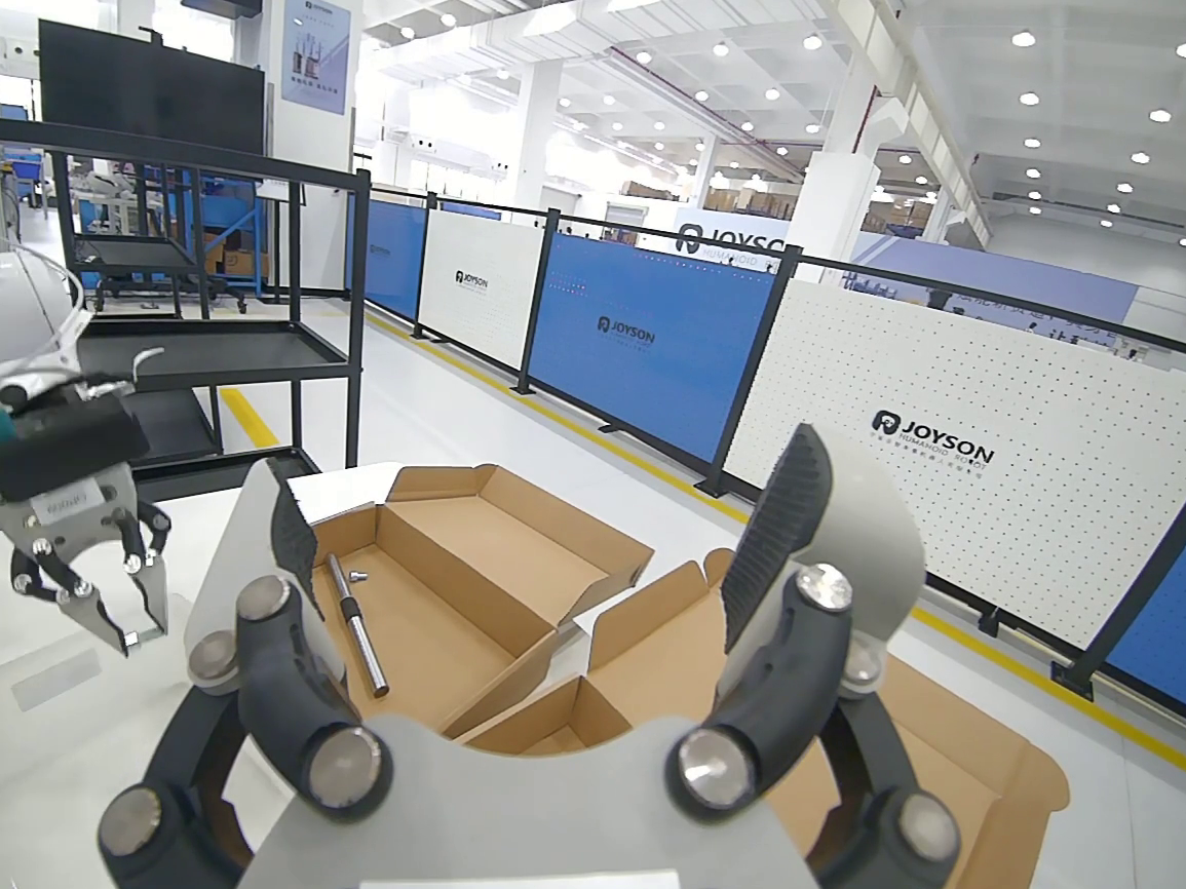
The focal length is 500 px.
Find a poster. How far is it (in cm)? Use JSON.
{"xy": [317, 30], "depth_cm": 250.6}
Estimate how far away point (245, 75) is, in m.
2.438
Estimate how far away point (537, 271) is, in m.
2.733
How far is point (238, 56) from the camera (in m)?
2.719
